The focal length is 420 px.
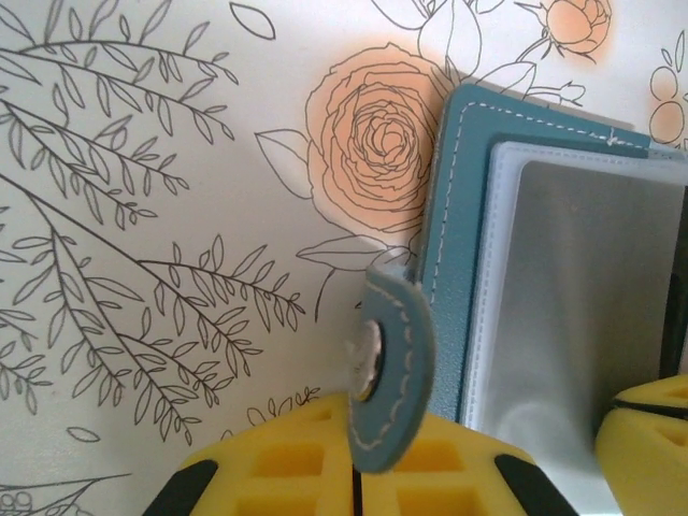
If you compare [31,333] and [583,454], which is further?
[583,454]

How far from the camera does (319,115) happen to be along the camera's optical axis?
0.084 metres

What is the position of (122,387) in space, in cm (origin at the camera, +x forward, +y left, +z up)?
(7.9, 4.3, -2.5)

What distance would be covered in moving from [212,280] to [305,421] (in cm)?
3.2

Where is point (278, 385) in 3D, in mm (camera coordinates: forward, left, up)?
(89, 15, -27)

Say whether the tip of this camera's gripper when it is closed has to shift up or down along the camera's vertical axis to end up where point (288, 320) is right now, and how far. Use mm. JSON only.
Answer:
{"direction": "up", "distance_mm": 21}

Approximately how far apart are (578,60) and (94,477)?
5.54 inches

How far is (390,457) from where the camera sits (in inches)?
2.17

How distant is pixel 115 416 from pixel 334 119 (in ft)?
0.237

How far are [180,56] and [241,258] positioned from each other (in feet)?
0.127

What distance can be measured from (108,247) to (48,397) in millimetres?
30

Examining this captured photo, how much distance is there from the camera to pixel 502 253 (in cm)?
9.3

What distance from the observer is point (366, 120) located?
0.087 meters

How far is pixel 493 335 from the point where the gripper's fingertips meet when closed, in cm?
3.6

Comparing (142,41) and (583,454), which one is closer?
(142,41)

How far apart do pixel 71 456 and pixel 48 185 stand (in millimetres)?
50

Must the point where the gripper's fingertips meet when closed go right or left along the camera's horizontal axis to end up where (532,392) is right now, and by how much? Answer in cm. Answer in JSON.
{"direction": "right", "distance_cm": 4.3}

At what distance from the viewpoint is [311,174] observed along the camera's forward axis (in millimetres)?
85

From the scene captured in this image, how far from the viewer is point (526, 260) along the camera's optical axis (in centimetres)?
9.5

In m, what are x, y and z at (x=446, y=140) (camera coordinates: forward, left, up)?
(0.088, -0.021, 0.025)

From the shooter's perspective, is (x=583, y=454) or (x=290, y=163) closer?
(x=290, y=163)

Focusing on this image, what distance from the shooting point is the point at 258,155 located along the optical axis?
0.268 ft

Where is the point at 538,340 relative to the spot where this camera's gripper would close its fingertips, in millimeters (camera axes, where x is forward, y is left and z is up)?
(5, -43, 15)

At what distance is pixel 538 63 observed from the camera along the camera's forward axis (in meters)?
0.098

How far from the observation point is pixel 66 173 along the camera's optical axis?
7.2 centimetres
